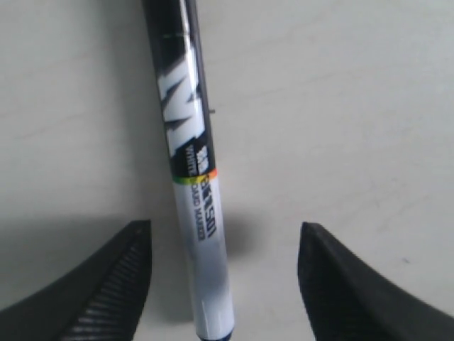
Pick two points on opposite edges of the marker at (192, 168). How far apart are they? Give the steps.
Actual span: about 1.4 cm
Edge pixels: (172, 172), (215, 165)
Span in pixels = sqrt((215 - 172)^2 + (172 - 165)^2) = 44 px
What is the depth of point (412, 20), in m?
0.112
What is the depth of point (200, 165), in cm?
10.7
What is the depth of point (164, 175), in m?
0.122
